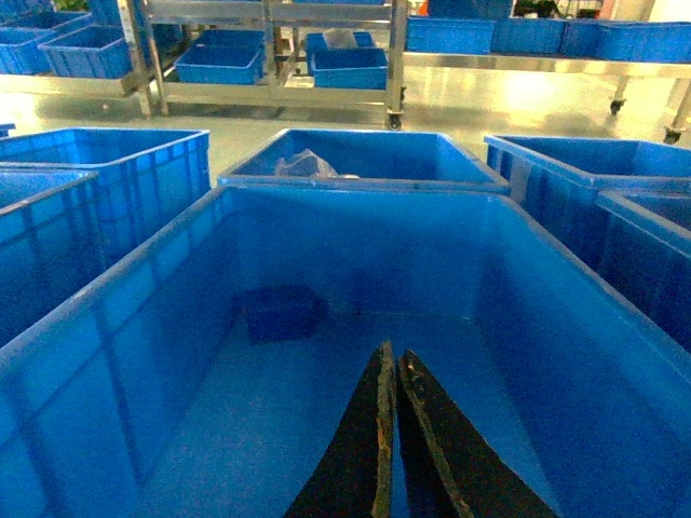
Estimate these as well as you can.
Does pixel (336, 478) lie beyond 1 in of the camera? Yes.
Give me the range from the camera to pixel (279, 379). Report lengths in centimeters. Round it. 43
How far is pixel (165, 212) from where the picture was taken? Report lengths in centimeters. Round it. 74
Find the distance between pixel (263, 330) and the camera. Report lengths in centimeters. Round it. 47
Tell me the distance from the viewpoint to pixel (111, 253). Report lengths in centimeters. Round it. 58
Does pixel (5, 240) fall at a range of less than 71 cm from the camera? Yes.
